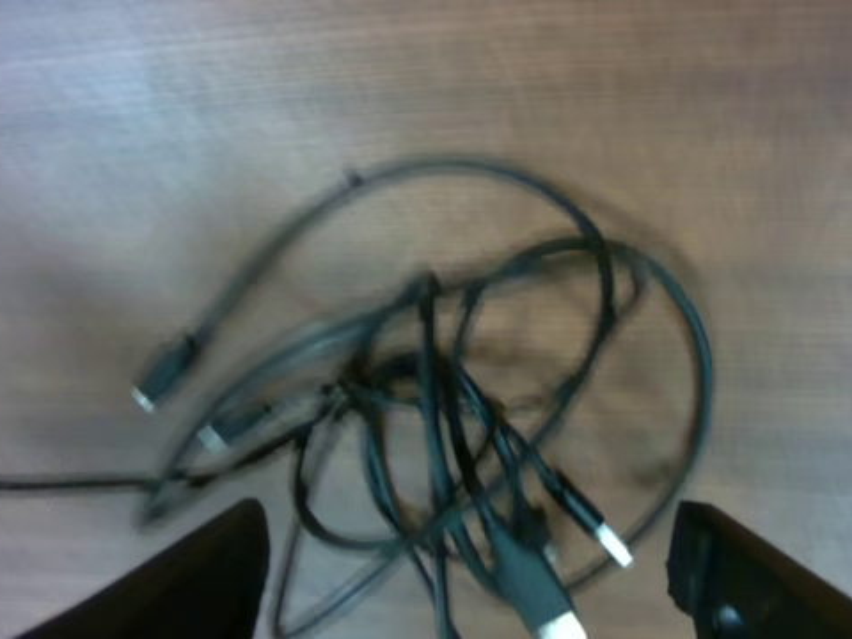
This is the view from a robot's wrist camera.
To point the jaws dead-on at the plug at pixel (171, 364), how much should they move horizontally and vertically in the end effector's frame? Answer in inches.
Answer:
4.8 in left, 1.5 in down
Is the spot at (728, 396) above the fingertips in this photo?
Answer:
yes
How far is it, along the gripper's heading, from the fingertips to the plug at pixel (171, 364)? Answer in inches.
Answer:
4.9 in
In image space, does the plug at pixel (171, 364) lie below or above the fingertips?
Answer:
above
